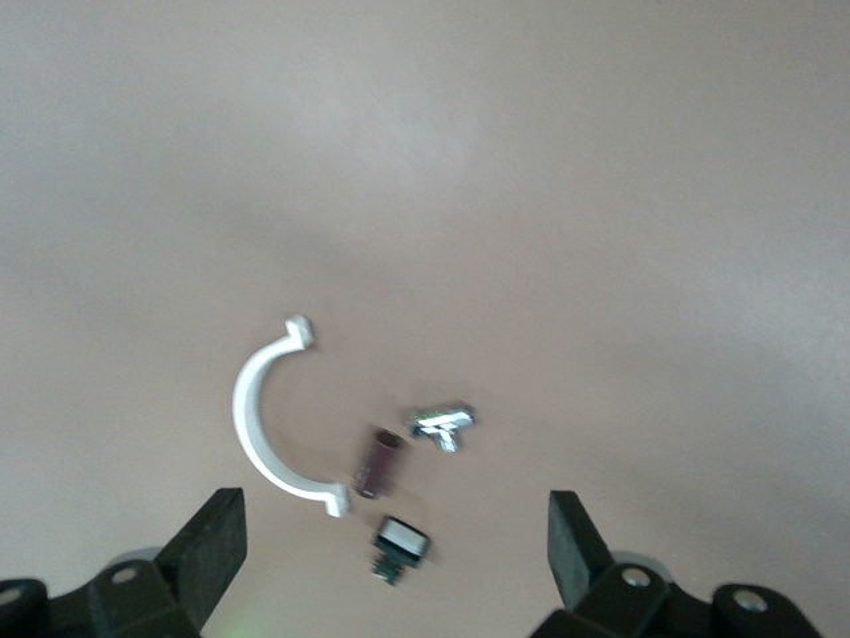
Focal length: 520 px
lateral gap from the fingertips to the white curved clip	Left 17.4 centimeters.
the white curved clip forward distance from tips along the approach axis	34.9 centimeters.
